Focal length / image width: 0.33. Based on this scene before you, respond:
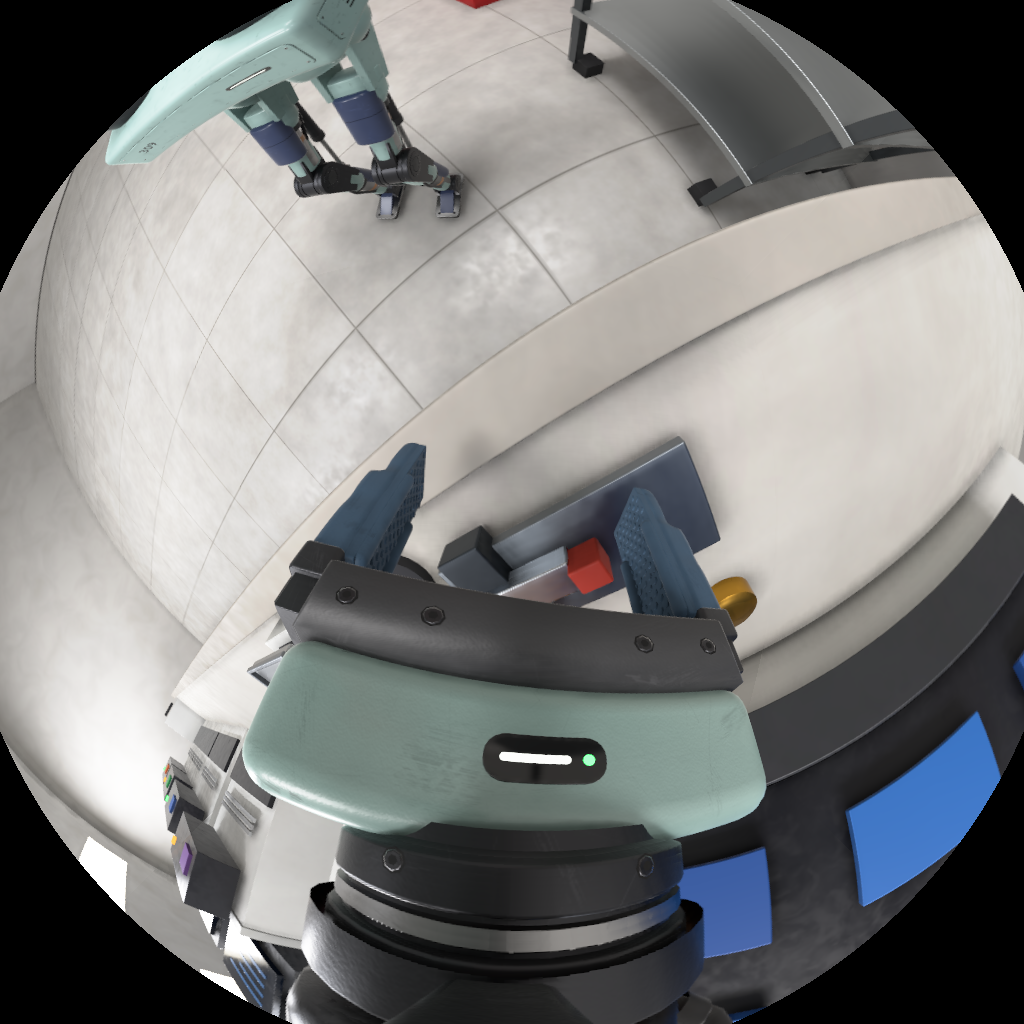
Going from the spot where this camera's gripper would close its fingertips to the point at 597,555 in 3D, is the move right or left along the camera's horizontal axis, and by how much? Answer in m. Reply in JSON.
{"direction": "right", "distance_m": 0.050}

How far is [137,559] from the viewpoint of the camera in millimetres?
2009

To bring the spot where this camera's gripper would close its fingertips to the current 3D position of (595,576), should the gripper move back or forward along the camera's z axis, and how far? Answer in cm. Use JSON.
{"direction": "forward", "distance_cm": 6.6}

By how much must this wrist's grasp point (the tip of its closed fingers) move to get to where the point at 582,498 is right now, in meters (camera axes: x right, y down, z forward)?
(0.042, 0.000, 0.075)

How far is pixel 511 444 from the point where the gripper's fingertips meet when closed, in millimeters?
54

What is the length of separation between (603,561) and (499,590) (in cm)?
8.2

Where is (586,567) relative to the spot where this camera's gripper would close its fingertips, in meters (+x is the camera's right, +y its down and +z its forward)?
(0.042, 0.046, 0.063)

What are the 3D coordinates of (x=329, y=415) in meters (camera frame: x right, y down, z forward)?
(-0.694, -0.367, 1.112)

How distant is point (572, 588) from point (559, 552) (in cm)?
2.9

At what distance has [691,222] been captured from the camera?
655 millimetres

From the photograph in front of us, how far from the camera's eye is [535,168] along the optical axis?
619 mm

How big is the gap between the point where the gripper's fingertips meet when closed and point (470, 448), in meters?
0.064

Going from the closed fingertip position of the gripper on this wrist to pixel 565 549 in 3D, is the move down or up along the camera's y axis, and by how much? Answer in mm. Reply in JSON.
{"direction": "down", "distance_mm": 37}

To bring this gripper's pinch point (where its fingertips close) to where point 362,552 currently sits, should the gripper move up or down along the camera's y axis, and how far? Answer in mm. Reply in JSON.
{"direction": "down", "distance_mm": 20}

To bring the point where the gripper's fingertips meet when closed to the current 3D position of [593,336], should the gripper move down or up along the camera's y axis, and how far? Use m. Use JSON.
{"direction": "up", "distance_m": 0.084}

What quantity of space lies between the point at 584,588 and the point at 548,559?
3.4cm

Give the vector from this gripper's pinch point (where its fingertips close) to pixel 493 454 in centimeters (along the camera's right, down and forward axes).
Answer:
(-1.8, -2.5, 4.8)

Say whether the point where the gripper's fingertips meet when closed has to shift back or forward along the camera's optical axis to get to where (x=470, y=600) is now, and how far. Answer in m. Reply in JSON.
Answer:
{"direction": "back", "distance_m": 0.088}

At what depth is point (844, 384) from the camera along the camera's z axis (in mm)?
165

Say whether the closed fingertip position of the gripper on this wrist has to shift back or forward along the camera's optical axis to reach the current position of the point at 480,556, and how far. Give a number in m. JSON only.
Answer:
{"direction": "forward", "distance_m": 0.086}
